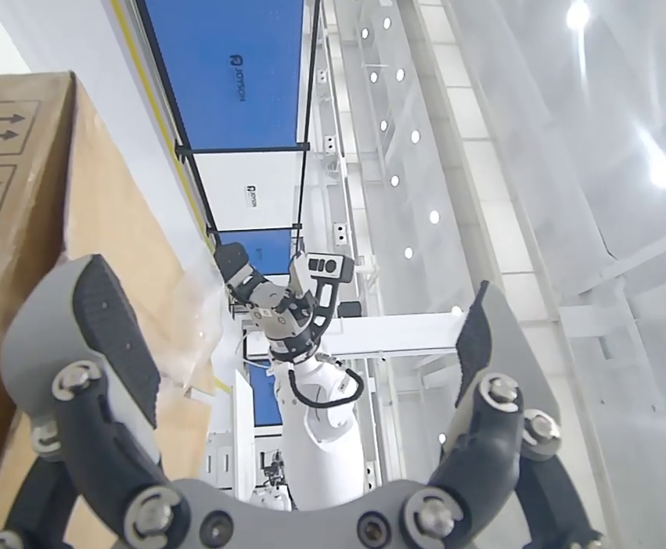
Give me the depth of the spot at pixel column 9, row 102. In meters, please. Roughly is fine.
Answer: The distance from the camera to the spot at pixel column 9, row 102 is 0.15 meters.
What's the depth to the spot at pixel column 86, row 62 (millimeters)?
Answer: From the lens, the spot at pixel column 86, row 62 is about 1603 millimeters away.
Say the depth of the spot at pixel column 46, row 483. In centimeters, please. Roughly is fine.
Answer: The spot at pixel column 46, row 483 lies at roughly 7 centimeters from the camera.
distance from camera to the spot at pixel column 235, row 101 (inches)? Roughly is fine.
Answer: The spot at pixel column 235, row 101 is at a depth of 110 inches.
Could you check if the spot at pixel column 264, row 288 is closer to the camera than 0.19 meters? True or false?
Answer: False
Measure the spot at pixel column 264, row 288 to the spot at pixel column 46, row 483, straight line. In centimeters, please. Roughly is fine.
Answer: The estimated distance from the spot at pixel column 46, row 483 to the spot at pixel column 264, row 288 is 39 centimeters.
